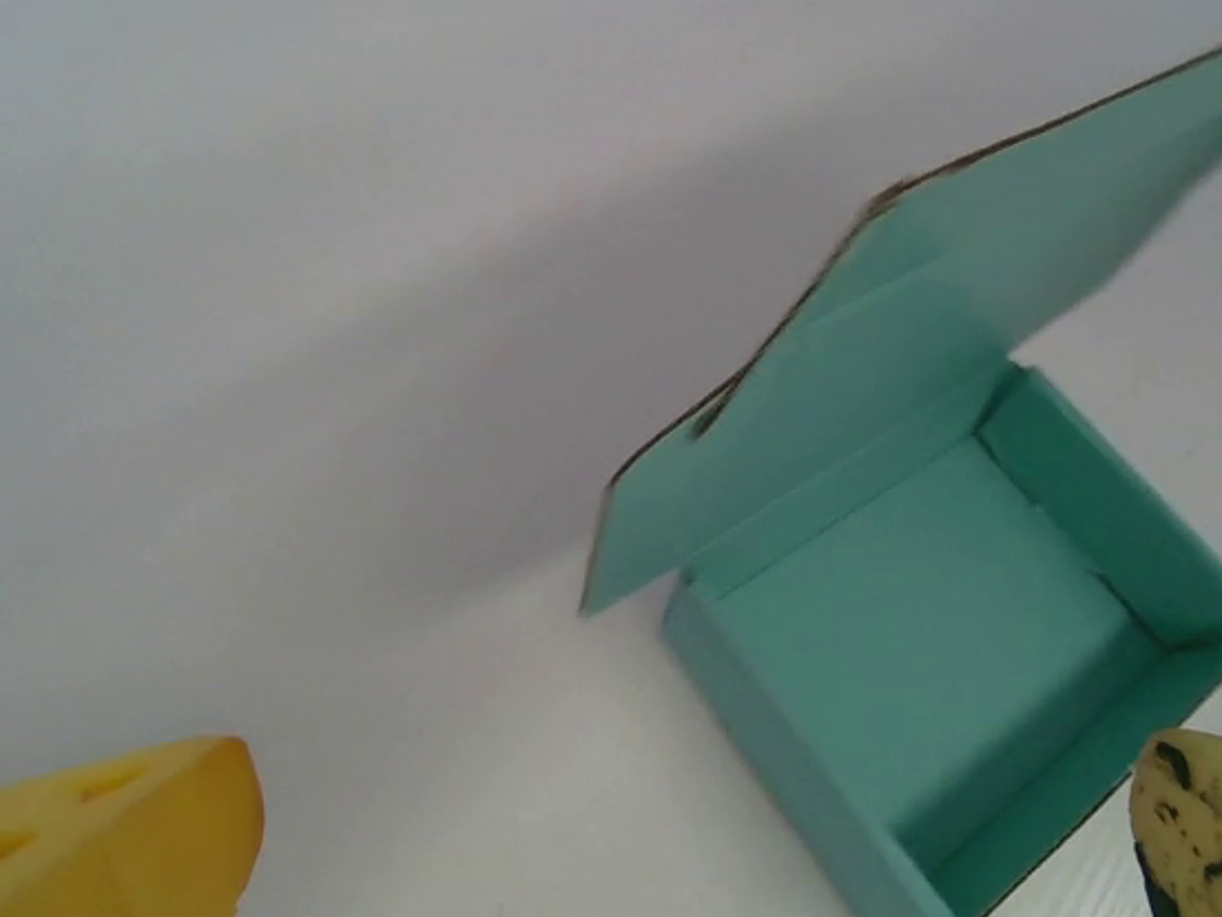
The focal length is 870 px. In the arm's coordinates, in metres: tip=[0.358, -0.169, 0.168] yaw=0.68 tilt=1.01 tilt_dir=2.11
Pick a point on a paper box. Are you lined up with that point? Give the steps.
Paper box: pixel (957, 656)
Spot straight below the gripper: (575, 894)
Error right in the image ≈ 0.117 m
Error up in the image ≈ 0.070 m
Image right, in the arm's axes = (cos(yaw), sin(yaw)) = (cos(0.68), sin(0.68)) = (0.778, 0.629)
Image up, in the arm's axes = (-sin(yaw), cos(yaw)) = (-0.629, 0.778)
Move = error right × image right + error up × image up = 0.117 × (0.778, 0.629) + 0.070 × (-0.629, 0.778) = (0.047, 0.128) m
Target = tip + move = (0.358, -0.169) + (0.047, 0.128) = (0.405, -0.041) m
Distance to move = √(0.047² + 0.128²) = 0.136 m
Lined up (within 0.02 m)? 0.136 ≥ 0.02, so no
